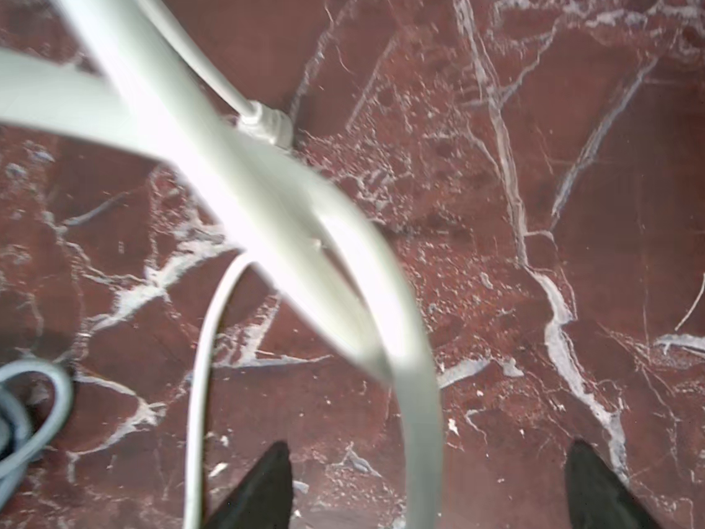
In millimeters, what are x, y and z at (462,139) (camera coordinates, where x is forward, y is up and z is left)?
(247, 73, -70)

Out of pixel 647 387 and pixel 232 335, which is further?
pixel 232 335

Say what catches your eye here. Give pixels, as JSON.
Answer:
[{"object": "blurred cord", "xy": [189, 116]}]

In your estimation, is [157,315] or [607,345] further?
[157,315]

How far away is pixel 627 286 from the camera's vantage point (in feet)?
0.693

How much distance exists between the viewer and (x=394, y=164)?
0.846 ft

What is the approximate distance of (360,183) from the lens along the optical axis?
10.33 inches

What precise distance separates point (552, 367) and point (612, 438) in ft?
0.144

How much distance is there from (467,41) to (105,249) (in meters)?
0.269

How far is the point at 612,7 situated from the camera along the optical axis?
23.0cm

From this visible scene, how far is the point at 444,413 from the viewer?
232mm

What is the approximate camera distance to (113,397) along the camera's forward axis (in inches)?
11.38

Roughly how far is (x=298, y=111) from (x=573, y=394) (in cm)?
23.2

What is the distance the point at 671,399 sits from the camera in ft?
0.654

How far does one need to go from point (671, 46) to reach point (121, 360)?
0.384m

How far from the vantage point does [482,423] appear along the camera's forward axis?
0.226m

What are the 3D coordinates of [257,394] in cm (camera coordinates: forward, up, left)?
(26.4, -6.9, 5.2)

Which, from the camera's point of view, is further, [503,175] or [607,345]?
[503,175]
